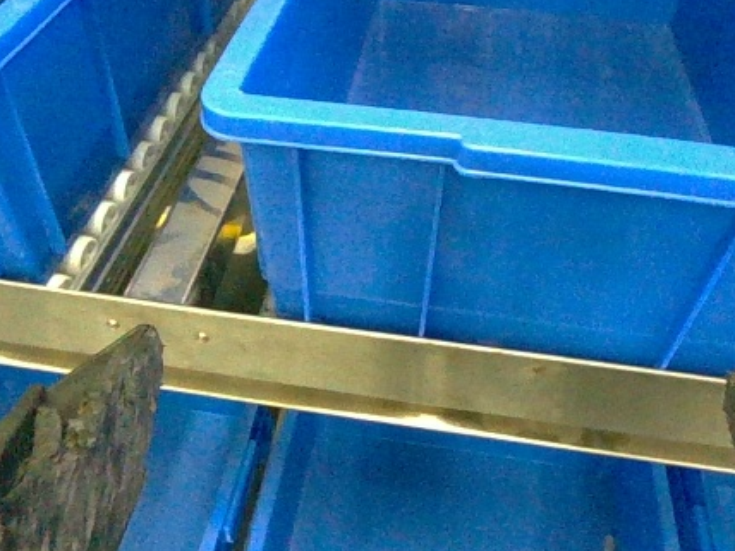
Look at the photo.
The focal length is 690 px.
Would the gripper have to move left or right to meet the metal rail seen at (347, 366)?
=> Left
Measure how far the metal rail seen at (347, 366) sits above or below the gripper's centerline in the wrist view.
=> 19.8 cm down
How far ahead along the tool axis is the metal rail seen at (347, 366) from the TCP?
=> Approximately 21.1 cm
